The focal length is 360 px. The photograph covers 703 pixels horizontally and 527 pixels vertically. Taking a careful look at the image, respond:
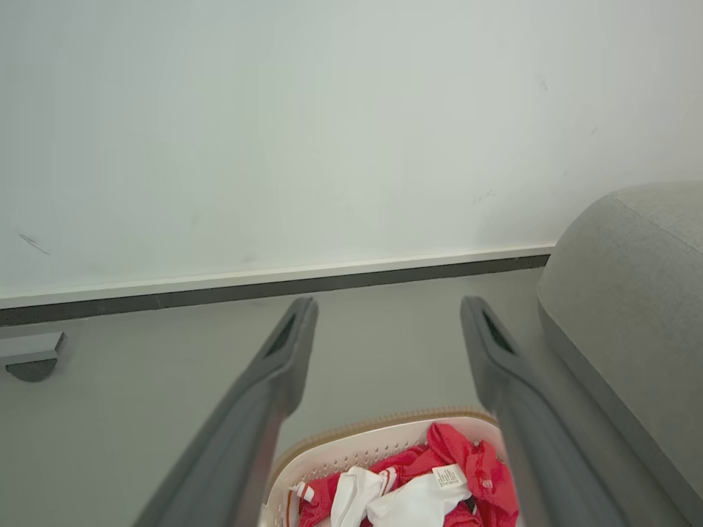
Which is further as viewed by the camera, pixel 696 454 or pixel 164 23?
pixel 164 23

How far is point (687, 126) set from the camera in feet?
2.420

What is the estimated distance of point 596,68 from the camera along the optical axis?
629mm

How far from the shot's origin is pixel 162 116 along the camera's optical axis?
56.3cm

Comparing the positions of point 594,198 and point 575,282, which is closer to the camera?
point 575,282

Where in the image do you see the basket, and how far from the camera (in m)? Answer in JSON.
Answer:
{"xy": [348, 454], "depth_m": 0.405}

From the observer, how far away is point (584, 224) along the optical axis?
0.539m

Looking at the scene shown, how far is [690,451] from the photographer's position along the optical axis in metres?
0.375

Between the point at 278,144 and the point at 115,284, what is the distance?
1.381 feet

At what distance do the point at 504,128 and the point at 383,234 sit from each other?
12.31 inches

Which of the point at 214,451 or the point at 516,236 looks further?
the point at 516,236

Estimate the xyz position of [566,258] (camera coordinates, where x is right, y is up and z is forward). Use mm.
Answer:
(357, 10, 564)

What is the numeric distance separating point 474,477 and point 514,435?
34.9 centimetres

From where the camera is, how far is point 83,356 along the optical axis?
2.155 feet

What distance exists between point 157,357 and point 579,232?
2.479 feet

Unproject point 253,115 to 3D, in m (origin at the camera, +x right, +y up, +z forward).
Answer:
(-0.152, 0.234, 0.585)

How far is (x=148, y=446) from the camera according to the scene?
0.527 meters

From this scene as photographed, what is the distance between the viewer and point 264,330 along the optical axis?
2.354 ft
